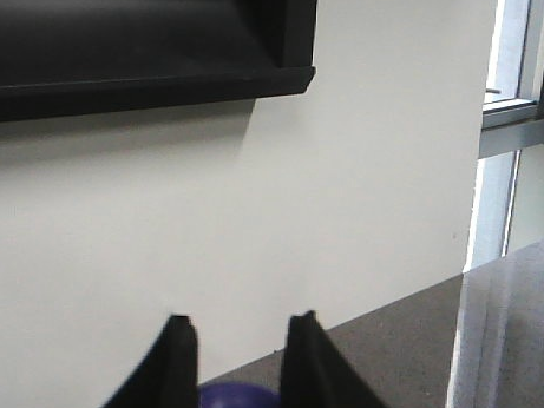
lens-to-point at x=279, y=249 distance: 60.2 cm
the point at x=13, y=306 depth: 44.2 cm
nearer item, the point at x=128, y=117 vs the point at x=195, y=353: the point at x=195, y=353
